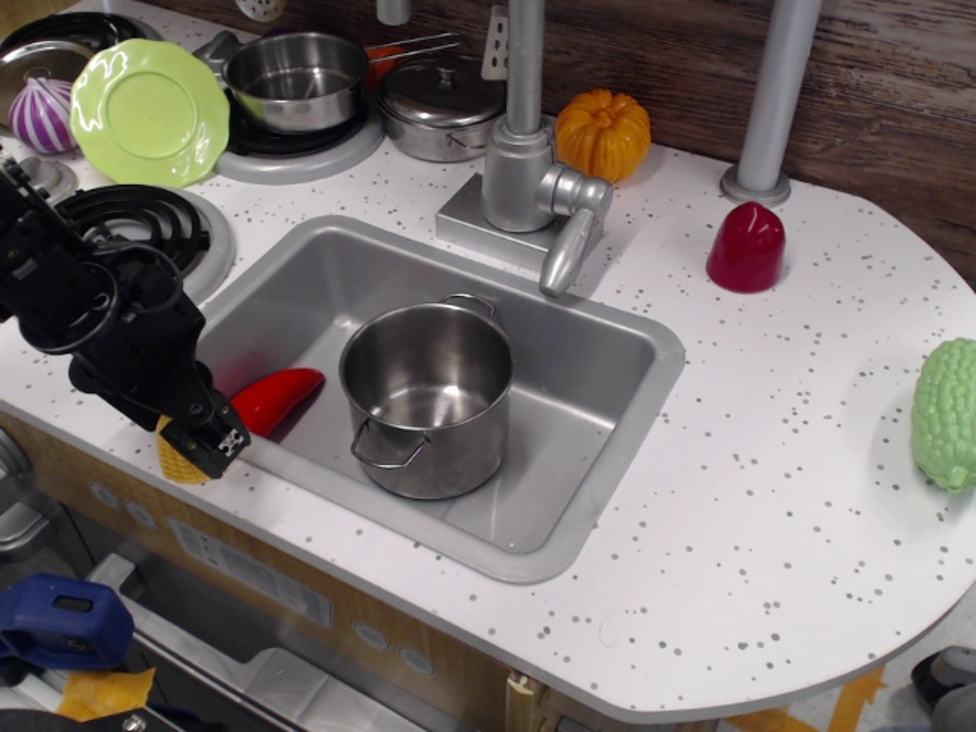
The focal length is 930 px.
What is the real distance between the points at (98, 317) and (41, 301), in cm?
2.1
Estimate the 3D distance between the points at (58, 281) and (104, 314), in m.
0.021
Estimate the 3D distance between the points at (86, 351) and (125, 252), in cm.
4.2
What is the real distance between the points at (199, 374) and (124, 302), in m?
0.042
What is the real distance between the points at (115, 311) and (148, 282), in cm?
2.0
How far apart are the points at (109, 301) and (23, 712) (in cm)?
15.1
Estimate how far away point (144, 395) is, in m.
0.380
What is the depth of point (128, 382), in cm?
37.6
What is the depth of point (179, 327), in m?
0.387
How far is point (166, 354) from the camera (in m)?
0.388
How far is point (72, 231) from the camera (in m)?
0.329
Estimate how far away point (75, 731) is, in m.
0.257
